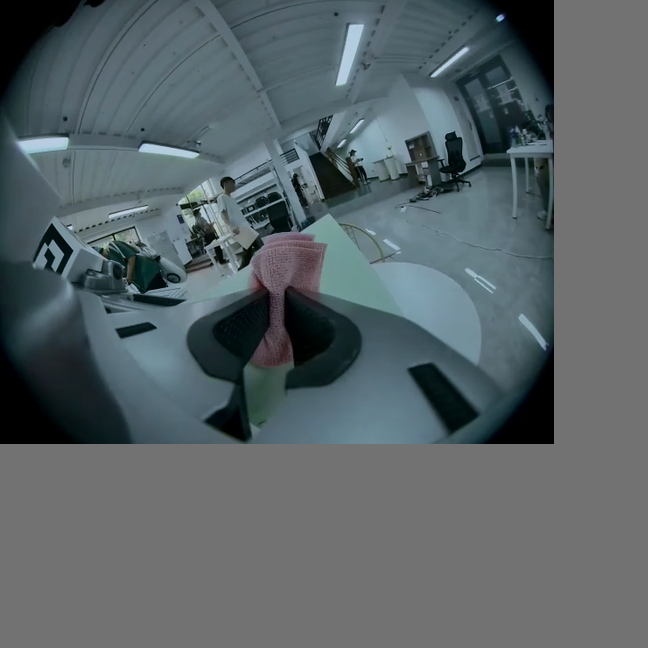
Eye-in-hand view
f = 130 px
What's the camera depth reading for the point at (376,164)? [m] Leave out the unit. 3.60
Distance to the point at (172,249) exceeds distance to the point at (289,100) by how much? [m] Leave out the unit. 1.98
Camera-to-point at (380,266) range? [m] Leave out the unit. 0.40
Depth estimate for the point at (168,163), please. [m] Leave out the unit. 2.31
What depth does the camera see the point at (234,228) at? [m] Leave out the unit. 1.84
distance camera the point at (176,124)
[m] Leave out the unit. 1.52
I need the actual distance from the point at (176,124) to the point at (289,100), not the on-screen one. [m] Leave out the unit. 2.14
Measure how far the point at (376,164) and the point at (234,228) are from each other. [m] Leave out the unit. 4.78
